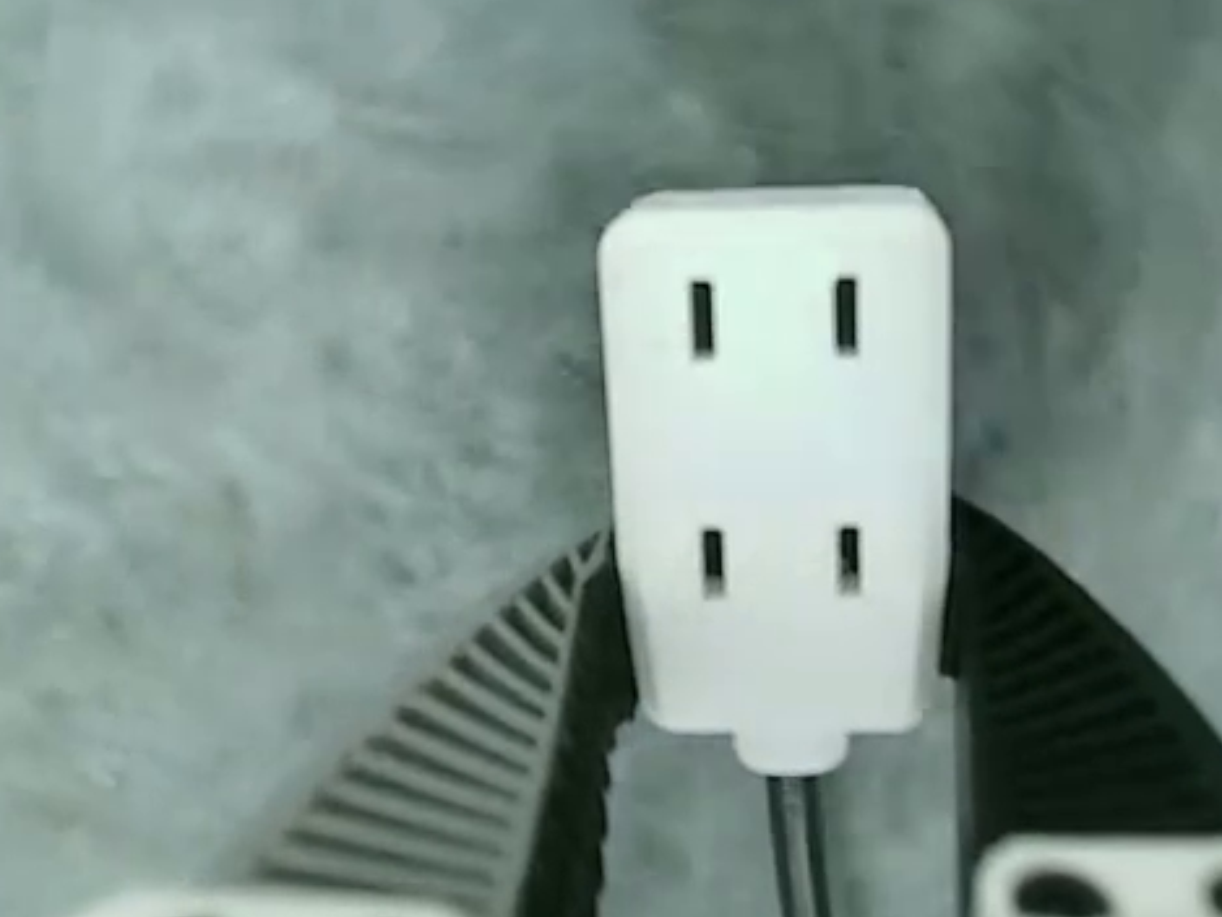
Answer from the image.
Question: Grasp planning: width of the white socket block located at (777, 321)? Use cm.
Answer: Roughly 2.8 centimetres

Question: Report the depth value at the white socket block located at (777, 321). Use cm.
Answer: Roughly 9.1 centimetres

